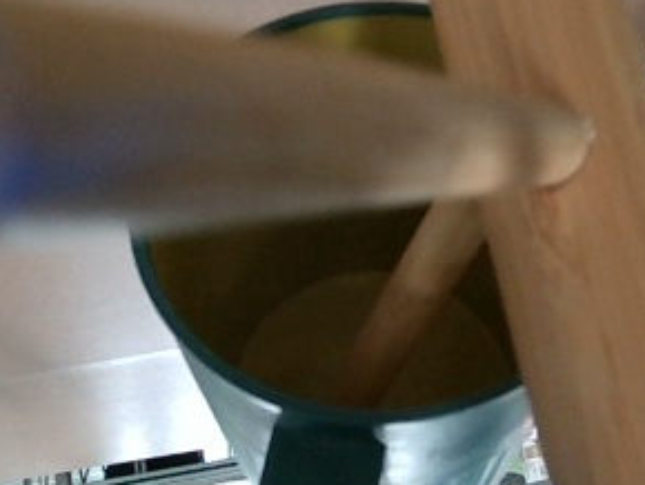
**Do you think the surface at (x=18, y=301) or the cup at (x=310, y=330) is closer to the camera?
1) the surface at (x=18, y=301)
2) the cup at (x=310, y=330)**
2)

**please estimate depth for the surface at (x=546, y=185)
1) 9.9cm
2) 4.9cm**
1)

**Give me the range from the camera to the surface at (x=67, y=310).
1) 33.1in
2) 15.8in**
1)

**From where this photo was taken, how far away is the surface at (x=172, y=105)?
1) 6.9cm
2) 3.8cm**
1)

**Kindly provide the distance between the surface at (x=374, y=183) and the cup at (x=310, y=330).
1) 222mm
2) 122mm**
2)

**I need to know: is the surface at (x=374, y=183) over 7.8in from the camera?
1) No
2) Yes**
1)

